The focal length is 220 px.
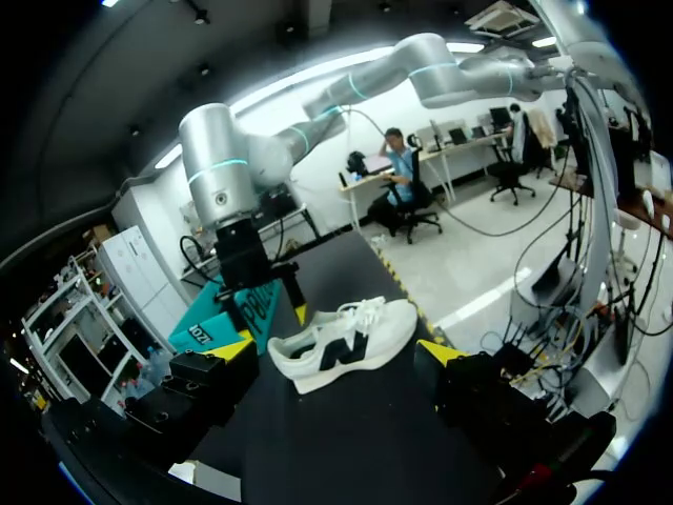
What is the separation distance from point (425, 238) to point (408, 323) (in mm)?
2148

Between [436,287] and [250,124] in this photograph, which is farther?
[250,124]

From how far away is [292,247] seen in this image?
9.825 ft

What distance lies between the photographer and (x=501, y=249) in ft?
5.13

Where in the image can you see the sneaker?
(342, 339)

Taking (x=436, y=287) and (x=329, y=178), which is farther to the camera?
(x=329, y=178)

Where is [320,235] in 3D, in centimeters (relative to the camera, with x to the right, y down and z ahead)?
(-26.3, -35.9, 342.5)

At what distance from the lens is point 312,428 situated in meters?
0.30

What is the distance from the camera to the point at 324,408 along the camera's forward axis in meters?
0.33

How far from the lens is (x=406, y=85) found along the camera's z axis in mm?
2635

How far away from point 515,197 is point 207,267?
4.79 meters

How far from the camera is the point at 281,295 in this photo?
0.80m

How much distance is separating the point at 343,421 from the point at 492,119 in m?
4.70

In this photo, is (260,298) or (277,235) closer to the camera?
(260,298)

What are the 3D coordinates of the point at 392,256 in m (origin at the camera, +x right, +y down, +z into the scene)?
(0.585, -0.023, 2.293)

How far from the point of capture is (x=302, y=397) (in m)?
0.37

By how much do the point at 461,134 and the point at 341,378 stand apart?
12.089 ft

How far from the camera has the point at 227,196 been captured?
259 millimetres
